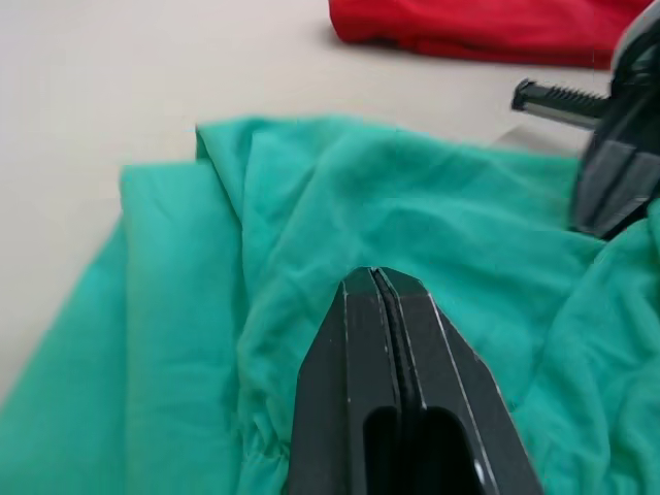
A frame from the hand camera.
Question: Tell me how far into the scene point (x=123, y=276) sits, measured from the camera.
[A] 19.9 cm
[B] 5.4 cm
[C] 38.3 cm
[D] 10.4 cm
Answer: [D] 10.4 cm

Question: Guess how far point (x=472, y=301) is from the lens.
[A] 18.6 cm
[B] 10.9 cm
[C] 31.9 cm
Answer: [B] 10.9 cm

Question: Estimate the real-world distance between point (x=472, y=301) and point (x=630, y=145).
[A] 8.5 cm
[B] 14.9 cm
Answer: [A] 8.5 cm

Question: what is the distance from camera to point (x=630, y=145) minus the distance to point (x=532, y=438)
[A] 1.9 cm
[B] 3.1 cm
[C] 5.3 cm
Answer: [C] 5.3 cm

